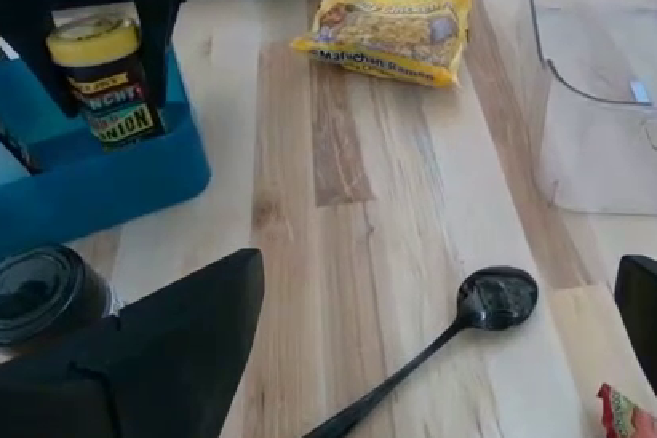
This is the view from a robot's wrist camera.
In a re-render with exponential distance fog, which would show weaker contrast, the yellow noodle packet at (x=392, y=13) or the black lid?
The yellow noodle packet
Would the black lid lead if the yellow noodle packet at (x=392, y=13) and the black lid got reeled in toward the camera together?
Yes
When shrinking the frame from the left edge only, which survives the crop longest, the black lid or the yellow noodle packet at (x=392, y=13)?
The yellow noodle packet
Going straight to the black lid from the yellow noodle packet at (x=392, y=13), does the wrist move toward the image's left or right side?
Left
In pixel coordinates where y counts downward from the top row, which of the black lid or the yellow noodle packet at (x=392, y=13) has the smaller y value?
The yellow noodle packet
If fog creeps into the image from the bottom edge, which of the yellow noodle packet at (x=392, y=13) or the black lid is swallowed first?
The black lid
